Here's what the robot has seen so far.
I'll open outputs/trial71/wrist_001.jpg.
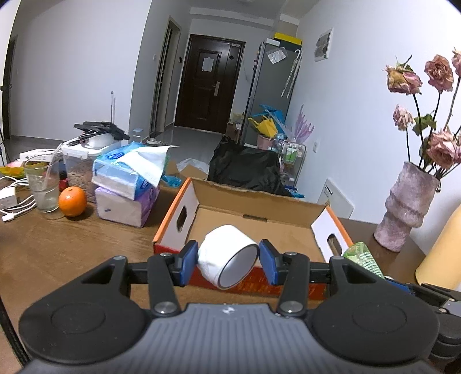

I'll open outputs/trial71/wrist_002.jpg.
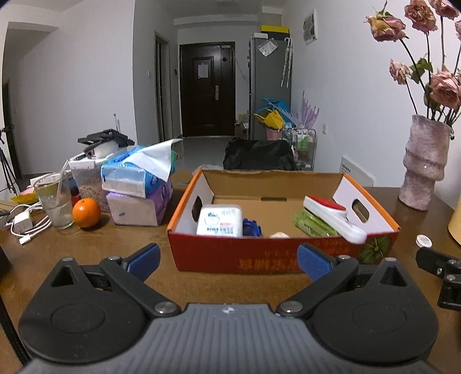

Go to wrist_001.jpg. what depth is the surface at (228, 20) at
About 339.1cm.
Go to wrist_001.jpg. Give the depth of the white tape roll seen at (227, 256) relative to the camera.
About 13.1cm.
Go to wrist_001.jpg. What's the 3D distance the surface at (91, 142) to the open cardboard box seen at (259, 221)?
About 41.0cm.
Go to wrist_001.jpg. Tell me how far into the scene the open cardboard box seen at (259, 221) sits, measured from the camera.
About 48.6cm.
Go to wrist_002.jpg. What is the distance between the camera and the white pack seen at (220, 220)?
About 29.7cm.
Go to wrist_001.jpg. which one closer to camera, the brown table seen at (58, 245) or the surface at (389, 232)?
The brown table seen at (58, 245).
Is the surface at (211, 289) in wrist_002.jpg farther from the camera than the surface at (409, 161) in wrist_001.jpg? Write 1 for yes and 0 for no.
0
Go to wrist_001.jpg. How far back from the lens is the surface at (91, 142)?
About 37.7cm.
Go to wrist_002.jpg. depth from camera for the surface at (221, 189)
About 47.0cm.
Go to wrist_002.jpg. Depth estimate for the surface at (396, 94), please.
About 72.1cm.
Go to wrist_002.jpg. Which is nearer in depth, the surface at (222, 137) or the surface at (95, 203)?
The surface at (95, 203).
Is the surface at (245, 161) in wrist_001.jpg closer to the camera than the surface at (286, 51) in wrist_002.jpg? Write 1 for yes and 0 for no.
1
